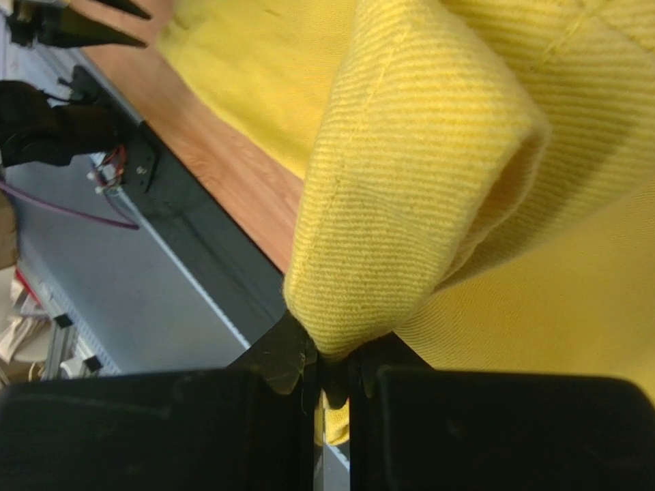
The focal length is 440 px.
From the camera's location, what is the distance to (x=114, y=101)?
57.8 centimetres

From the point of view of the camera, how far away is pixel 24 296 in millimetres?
1078

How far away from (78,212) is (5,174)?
284 millimetres

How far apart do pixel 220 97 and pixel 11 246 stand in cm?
73.2

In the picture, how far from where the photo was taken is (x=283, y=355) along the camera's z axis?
8.6cm

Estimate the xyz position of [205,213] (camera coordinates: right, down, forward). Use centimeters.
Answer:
(-14.6, -3.8, 53.1)

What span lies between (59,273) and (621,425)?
96.9cm

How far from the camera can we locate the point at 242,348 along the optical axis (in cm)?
55.6

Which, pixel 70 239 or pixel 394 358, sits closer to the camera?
pixel 394 358

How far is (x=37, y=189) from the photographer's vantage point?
2.599 feet

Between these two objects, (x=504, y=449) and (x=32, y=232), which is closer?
(x=504, y=449)

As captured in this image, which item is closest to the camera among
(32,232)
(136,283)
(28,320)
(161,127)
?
(161,127)

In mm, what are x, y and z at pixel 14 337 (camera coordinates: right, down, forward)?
(-821, 241, 1172)

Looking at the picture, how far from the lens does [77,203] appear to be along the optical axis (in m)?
0.72

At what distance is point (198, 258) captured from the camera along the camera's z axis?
560mm

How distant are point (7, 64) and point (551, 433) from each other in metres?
0.95

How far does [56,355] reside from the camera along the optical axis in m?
0.93

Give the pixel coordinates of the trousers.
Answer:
(402, 204)
